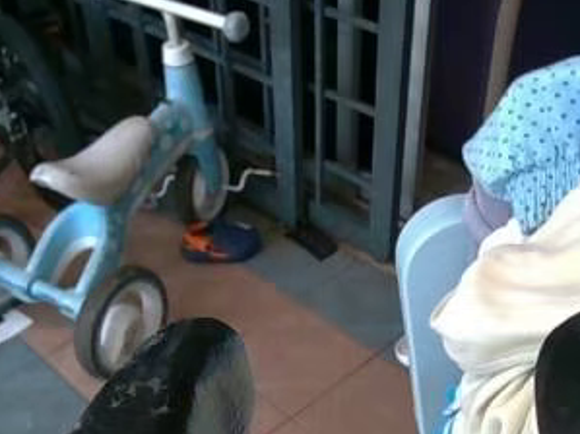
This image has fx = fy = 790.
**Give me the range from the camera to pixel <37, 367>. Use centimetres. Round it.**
approximately 120 centimetres

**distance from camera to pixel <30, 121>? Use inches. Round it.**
approximately 57 inches

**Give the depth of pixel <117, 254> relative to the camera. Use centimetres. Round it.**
approximately 121 centimetres

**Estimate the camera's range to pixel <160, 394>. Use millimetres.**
approximately 75 millimetres

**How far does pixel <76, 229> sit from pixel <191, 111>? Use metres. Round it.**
approximately 0.27 metres

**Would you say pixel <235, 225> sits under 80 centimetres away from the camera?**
no

